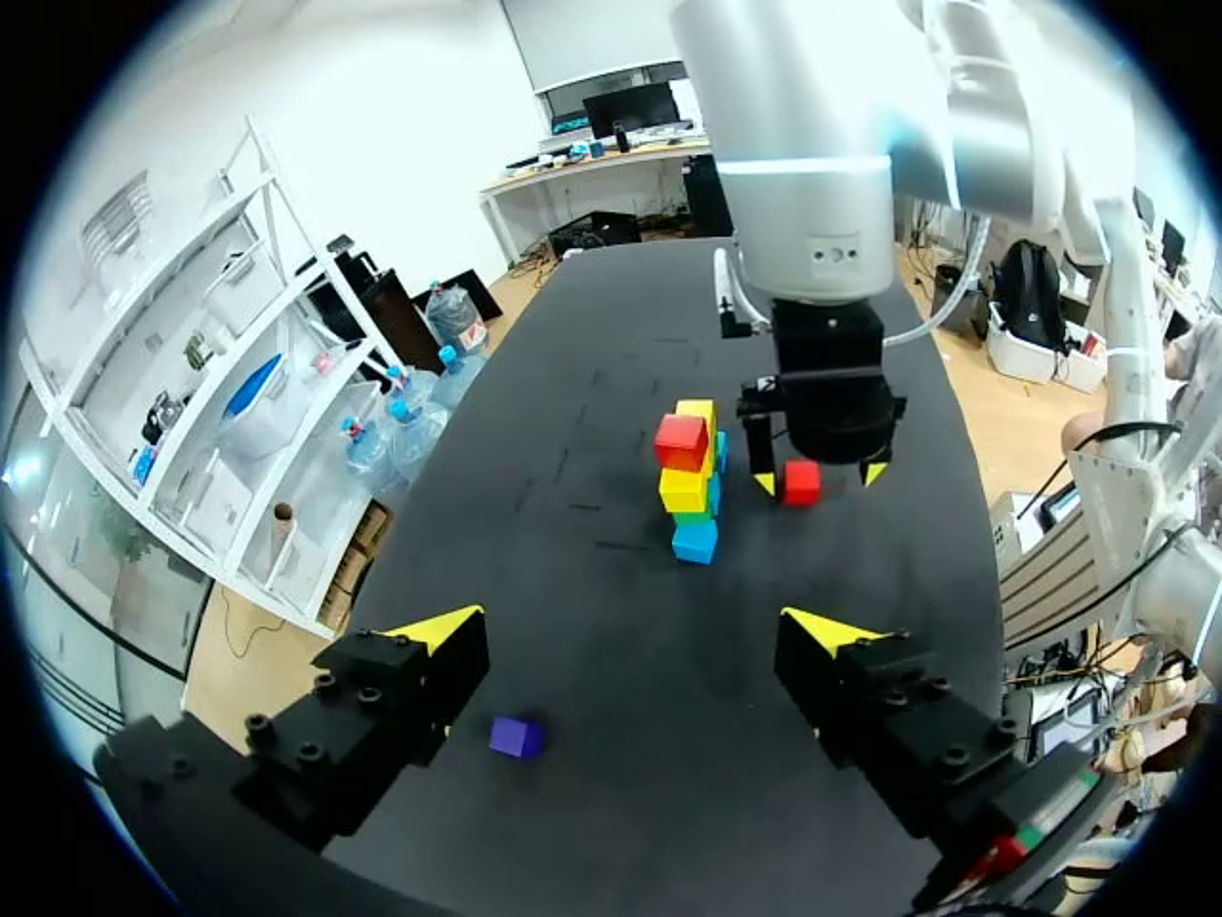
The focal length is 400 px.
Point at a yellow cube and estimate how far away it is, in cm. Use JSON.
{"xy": [684, 488], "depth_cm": 28.5}
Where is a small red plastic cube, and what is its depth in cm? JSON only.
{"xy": [680, 444], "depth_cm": 27.1}
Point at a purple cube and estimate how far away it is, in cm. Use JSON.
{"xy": [516, 736], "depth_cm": 25.3}
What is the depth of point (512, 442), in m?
0.488
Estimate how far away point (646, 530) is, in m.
0.373
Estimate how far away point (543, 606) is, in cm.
34.9
